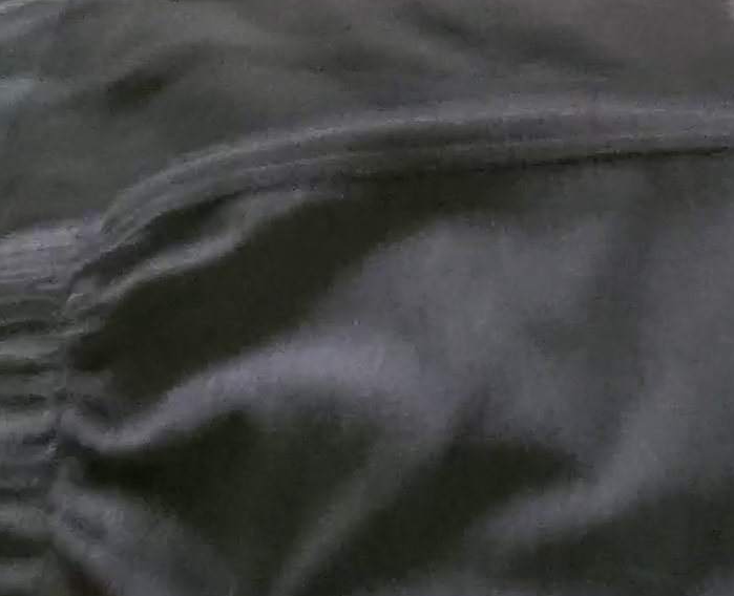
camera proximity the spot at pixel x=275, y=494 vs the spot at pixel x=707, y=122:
the spot at pixel x=275, y=494
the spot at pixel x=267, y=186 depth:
7.6 inches
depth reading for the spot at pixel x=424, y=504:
6.2 inches
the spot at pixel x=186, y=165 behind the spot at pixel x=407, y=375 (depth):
1.3 inches
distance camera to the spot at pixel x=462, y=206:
7.6 inches
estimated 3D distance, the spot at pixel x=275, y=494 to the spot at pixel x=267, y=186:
3.0 inches
